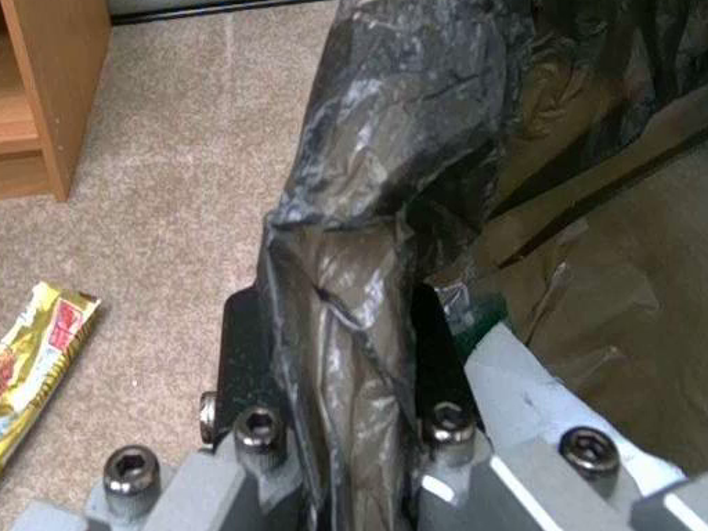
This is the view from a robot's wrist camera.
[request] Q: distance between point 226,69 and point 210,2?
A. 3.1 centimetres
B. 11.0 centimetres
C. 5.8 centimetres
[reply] B
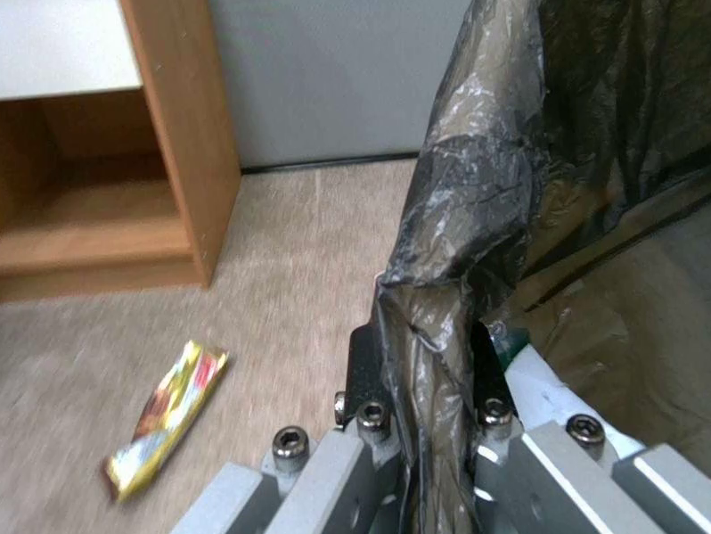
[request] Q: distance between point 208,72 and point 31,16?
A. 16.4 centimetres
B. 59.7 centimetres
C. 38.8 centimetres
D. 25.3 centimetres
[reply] D
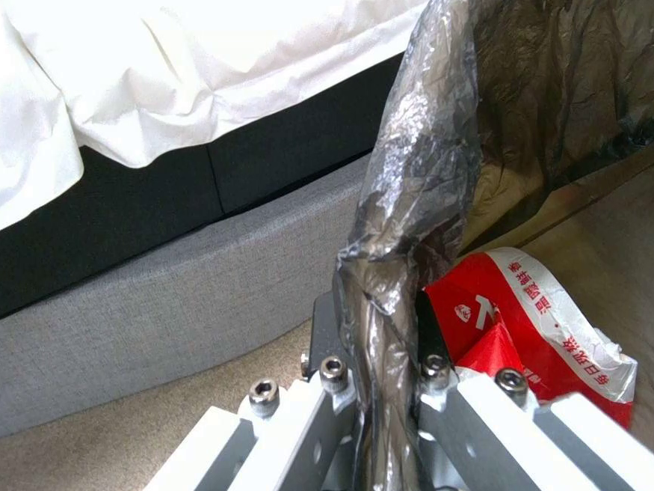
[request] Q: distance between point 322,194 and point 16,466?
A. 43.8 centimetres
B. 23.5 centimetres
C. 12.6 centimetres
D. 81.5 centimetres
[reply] A
